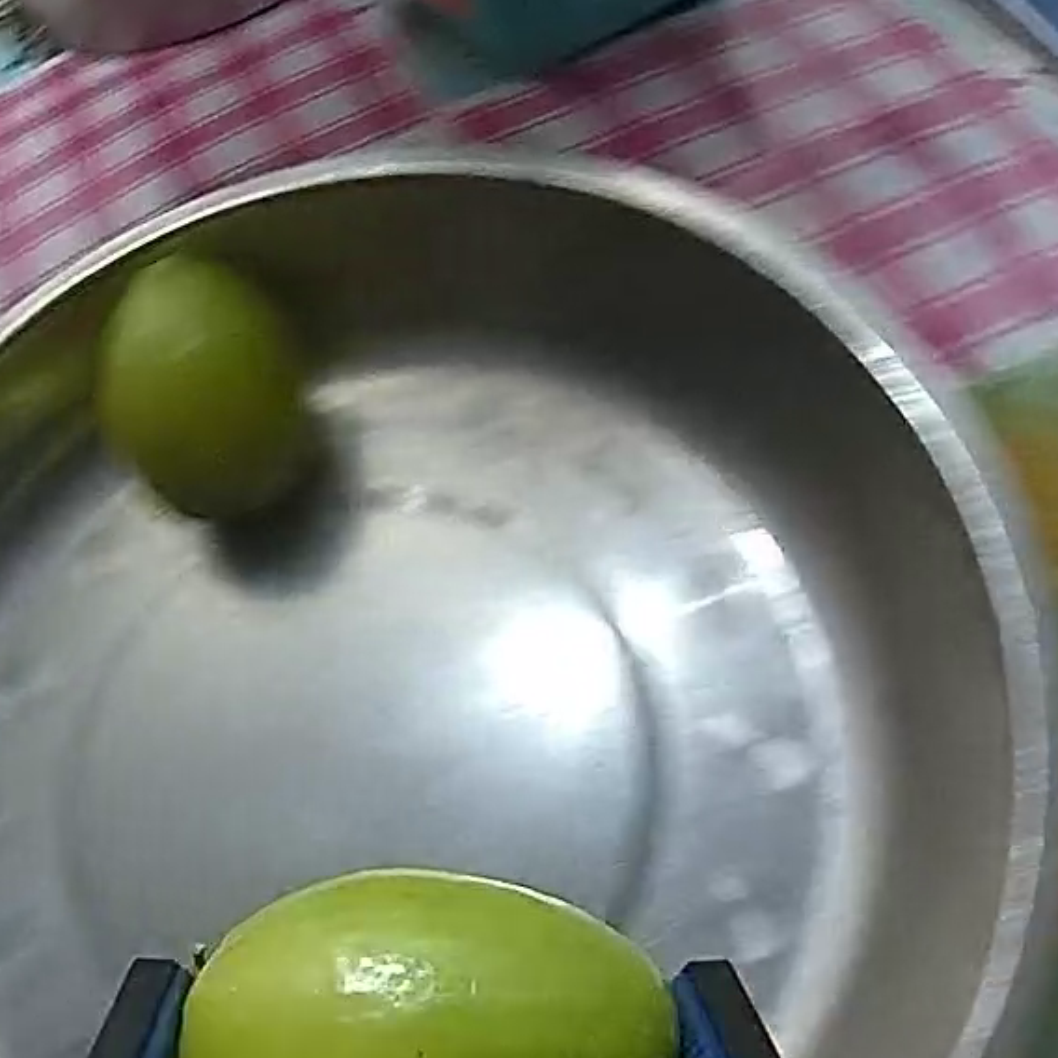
is the pear over 1 inch wide
[A] Yes [B] No
[A] Yes
The steel bowl is how far from the camera?
[A] 6.1 inches [B] 2.8 inches
[A] 6.1 inches
I need the actual distance from the green fruit located at (429,1051) to the steel bowl located at (988,461), not the on-screen one.
[A] 22.4 inches [B] 4.8 inches [C] 10.4 inches [D] 2.2 inches
[B] 4.8 inches
How far does the camera sit from the green fruit?
[A] 3.9 inches [B] 8.5 inches [C] 1.8 inches
[A] 3.9 inches
